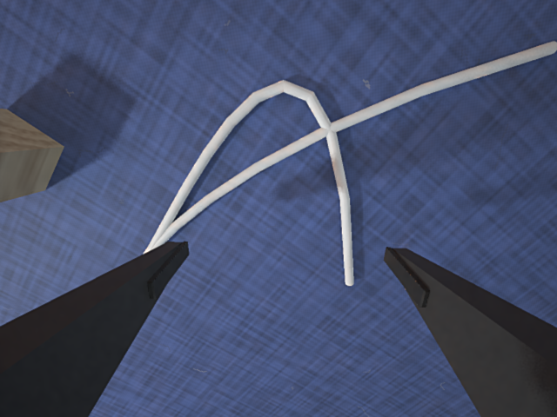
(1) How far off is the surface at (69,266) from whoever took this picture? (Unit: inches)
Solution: ~6.0 in.
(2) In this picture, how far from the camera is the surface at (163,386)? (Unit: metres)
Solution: ~0.187 m.
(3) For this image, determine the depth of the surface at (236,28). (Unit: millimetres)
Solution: ~107 mm.
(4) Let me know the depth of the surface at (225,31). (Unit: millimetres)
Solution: ~107 mm.
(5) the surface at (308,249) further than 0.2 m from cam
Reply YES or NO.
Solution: NO.
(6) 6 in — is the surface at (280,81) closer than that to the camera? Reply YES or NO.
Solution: YES.
